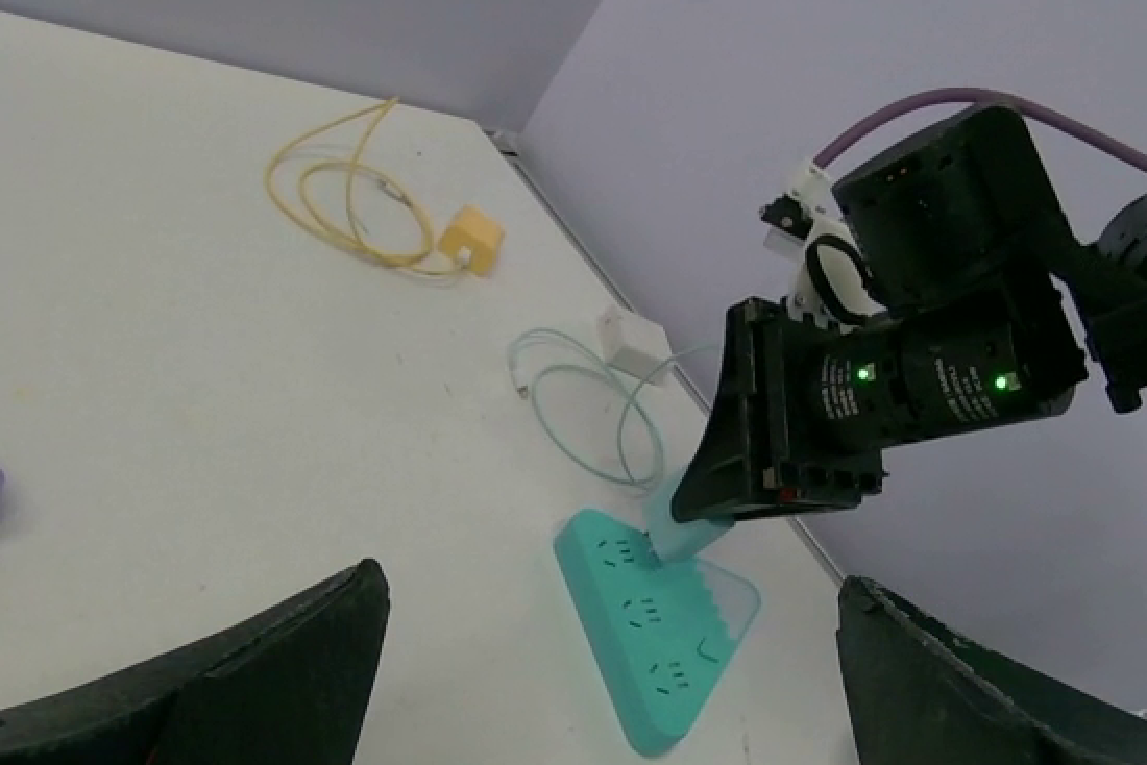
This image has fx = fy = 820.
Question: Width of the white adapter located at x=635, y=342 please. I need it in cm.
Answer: That'd be about 6.8 cm.

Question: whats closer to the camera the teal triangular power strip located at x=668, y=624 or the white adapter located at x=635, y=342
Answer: Looks like the teal triangular power strip.

